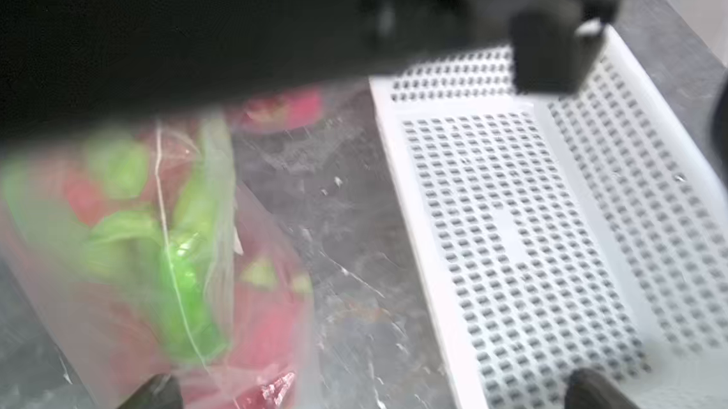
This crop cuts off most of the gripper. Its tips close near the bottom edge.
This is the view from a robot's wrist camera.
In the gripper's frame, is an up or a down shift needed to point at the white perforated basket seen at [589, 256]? You'd move down.
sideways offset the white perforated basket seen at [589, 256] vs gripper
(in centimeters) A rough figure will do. About 21 centimeters right, I think.
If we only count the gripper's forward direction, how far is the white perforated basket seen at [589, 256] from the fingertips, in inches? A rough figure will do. 10 inches more.
